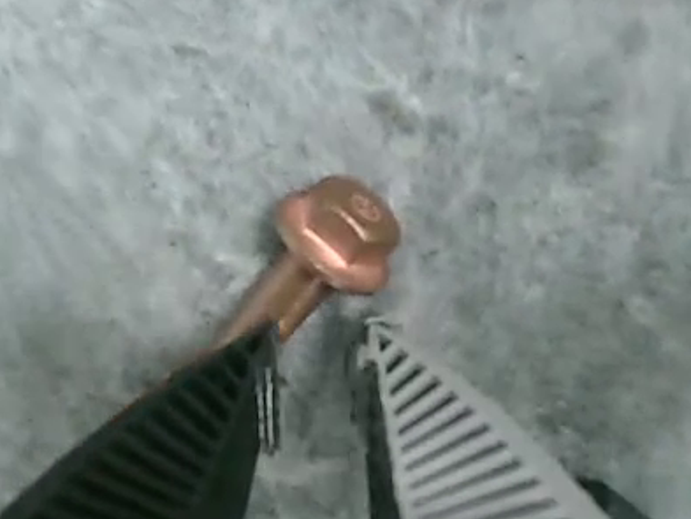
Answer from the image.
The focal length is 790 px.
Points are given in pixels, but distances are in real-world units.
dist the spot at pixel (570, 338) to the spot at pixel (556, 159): 2.9 centimetres.
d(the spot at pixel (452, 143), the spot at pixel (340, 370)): 4.4 centimetres.
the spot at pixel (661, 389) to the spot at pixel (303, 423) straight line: 5.9 centimetres.
